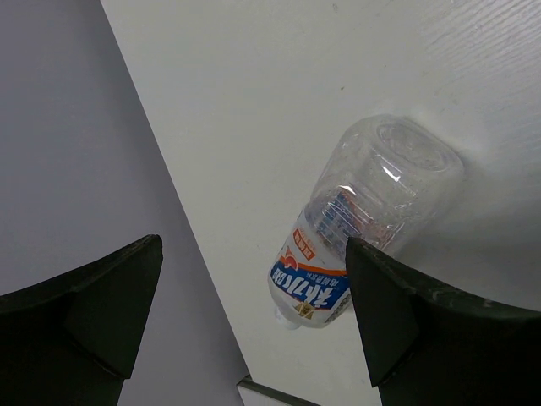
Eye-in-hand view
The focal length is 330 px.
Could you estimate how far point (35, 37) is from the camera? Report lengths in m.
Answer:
approximately 0.458 metres
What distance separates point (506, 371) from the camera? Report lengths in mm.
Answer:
approximately 55 millimetres
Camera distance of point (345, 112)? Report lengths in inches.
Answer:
approximately 9.4 inches
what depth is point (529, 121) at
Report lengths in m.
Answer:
approximately 0.165 metres
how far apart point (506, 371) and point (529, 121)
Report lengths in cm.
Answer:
approximately 16.0 centimetres
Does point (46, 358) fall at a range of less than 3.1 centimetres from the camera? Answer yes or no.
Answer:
no
